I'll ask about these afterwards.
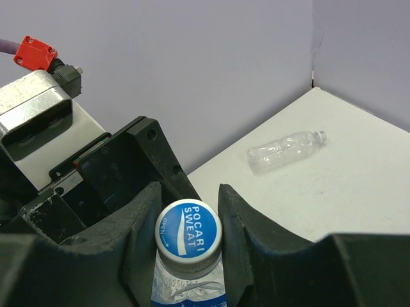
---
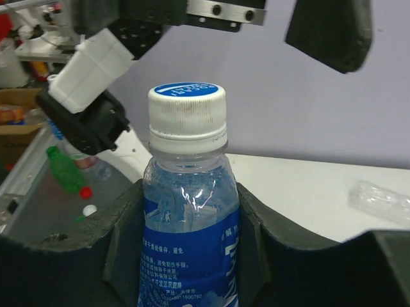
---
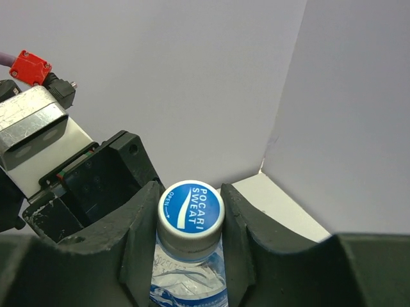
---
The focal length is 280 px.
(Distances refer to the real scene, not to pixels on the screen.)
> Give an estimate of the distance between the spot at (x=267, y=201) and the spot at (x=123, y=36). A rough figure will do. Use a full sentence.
In the real scene, the spot at (x=267, y=201) and the spot at (x=123, y=36) are separated by 27 inches, point to point.
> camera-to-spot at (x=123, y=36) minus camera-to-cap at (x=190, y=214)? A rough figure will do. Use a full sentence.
Behind the cap at (x=190, y=214), at a greater camera distance, sits the spot at (x=123, y=36), by 16 inches.
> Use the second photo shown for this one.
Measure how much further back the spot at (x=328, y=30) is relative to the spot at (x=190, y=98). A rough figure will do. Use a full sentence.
The extra depth of the spot at (x=328, y=30) over the spot at (x=190, y=98) is 1 inch.
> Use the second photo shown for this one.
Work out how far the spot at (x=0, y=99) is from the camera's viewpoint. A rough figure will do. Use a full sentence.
The distance from the camera to the spot at (x=0, y=99) is 53 inches.
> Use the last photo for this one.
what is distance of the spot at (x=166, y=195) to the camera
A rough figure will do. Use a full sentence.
The camera is separated from the spot at (x=166, y=195) by 5 inches.
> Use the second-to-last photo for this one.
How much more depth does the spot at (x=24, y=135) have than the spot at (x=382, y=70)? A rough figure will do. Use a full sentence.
The camera's distance to the spot at (x=24, y=135) is greater than its distance to the spot at (x=382, y=70) by 20 inches.
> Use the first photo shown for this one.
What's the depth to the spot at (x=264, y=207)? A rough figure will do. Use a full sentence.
The camera sees the spot at (x=264, y=207) at a depth of 27 inches.
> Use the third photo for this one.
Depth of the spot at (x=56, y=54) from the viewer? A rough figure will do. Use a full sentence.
The z-distance from the camera to the spot at (x=56, y=54) is 19 inches.
